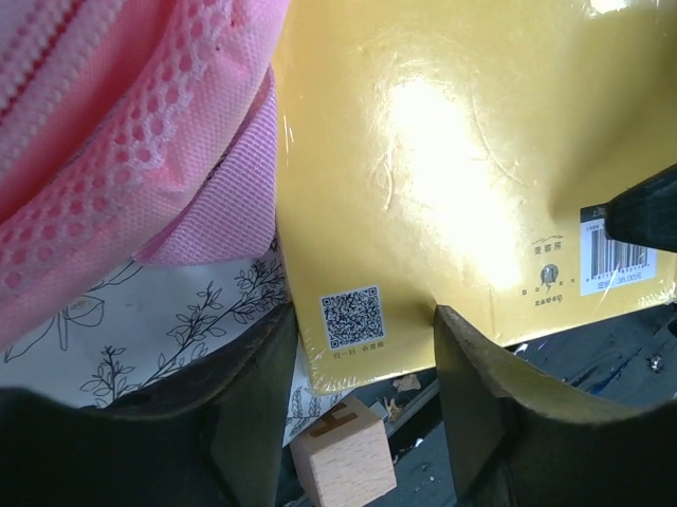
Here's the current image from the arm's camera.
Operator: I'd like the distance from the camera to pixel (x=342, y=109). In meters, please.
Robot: 0.131 m.
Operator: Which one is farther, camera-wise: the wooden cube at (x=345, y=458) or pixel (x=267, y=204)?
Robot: The wooden cube at (x=345, y=458).
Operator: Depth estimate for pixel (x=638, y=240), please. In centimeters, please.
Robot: 12.7 cm.
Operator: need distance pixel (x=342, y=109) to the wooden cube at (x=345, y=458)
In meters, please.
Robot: 0.118 m.
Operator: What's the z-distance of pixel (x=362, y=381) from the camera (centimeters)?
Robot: 15.1 cm.
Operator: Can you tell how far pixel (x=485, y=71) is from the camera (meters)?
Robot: 0.135 m.
